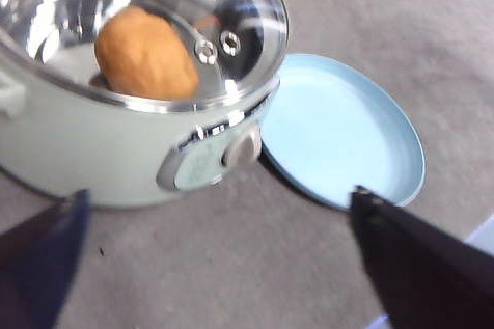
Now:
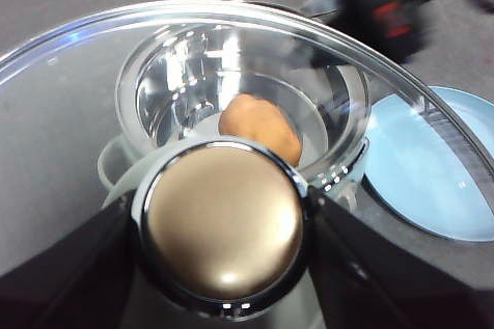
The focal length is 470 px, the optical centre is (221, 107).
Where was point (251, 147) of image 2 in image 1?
moved
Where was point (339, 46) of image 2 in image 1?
moved
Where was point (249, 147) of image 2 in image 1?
moved
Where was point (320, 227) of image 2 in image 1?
on the gripper
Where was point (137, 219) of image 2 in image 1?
moved
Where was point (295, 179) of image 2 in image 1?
moved
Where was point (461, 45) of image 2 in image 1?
[344, 29]
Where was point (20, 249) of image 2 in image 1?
out of view
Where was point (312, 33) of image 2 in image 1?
moved
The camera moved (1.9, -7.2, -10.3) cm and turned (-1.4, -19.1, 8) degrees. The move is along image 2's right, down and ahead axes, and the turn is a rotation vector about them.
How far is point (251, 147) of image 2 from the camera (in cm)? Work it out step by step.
Match in image 1: it moved, so can't triangulate
Depth ≈ 11.9 cm
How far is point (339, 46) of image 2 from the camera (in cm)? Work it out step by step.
Match in image 1: it moved, so can't triangulate
Depth ≈ 19.7 cm
